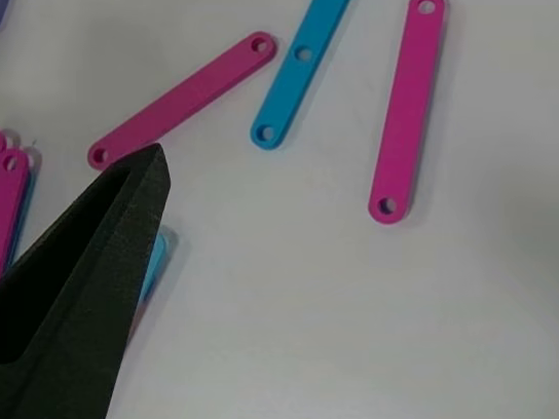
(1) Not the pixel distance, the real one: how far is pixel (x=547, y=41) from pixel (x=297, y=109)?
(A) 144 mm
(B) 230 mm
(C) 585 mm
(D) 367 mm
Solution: A
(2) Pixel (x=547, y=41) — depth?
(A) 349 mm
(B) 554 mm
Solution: A
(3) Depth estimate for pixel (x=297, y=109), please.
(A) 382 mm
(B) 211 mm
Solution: A
